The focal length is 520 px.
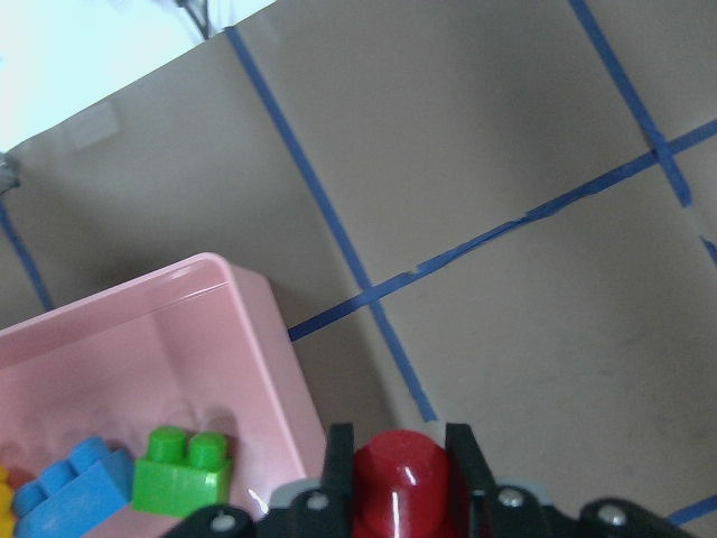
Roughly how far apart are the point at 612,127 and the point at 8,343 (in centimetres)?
44.8

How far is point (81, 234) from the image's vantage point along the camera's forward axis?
42.3 cm

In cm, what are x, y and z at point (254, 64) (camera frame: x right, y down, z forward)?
(-8.8, -15.9, 41.0)

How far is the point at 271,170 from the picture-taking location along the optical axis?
40.7 centimetres

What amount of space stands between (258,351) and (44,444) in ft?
0.837

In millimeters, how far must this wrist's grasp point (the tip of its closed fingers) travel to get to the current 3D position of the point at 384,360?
236

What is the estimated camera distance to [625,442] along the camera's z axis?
375 millimetres

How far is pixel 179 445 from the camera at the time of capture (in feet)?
1.270

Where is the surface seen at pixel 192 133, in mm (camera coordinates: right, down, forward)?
(-139, -105, 415)

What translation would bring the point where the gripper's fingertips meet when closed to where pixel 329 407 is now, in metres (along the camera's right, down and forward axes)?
(-0.038, 0.049, 0.239)

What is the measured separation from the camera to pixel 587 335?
38.0 cm

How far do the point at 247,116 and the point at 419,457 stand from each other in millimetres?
341

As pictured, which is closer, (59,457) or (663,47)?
(663,47)

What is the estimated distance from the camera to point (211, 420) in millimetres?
408

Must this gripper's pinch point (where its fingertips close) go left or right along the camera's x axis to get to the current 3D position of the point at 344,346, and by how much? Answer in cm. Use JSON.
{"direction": "left", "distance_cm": 2.7}

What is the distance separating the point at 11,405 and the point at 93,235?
0.512 feet

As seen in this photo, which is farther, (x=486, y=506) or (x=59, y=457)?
(x=59, y=457)

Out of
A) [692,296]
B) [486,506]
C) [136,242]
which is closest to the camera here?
[486,506]

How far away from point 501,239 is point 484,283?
1.38 inches

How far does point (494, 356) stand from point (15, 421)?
1.286ft

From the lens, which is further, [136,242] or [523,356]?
[136,242]

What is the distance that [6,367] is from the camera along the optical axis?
1.383 feet

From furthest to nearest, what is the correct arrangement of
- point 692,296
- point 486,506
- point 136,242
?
point 136,242 → point 692,296 → point 486,506

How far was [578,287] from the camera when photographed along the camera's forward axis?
1.250 ft

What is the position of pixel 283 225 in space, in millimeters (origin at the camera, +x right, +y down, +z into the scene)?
(-64, -31, 406)

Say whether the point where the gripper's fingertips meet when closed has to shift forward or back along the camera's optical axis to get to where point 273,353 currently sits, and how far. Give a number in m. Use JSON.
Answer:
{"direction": "forward", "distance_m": 0.176}

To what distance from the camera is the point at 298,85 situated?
0.406 metres
